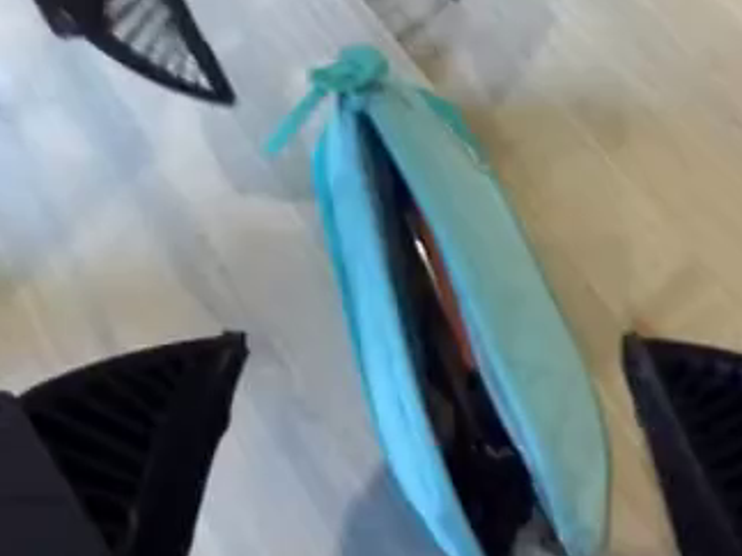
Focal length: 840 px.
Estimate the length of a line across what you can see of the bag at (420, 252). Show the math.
True size ≈ 20.4 cm
Opposite edges: (341, 57), (534, 533)
Apparent size = √((534 - 341)² + (533 - 57)²) = 514 px
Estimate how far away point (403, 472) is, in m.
0.298
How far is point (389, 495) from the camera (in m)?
0.376
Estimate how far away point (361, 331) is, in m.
0.320
